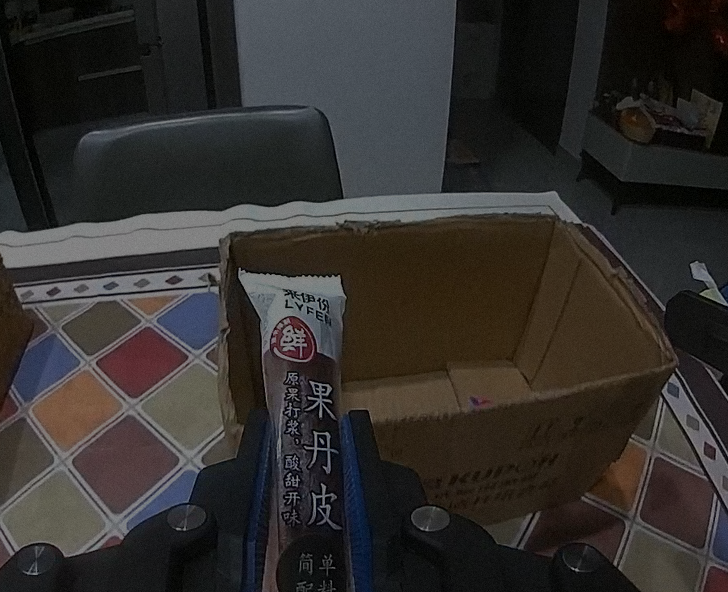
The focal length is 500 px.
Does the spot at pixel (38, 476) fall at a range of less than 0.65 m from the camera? yes
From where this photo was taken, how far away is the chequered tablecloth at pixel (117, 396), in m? ~0.371 m
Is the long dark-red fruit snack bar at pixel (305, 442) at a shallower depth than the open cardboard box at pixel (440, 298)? yes
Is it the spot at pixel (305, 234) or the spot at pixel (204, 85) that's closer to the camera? the spot at pixel (305, 234)
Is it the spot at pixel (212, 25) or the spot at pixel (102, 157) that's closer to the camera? the spot at pixel (102, 157)
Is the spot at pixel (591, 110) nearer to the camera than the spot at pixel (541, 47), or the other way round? the spot at pixel (591, 110)
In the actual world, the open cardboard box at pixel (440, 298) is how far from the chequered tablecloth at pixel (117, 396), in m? ~0.272 m
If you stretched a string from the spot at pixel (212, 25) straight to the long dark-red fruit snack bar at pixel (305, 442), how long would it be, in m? ~1.266 m
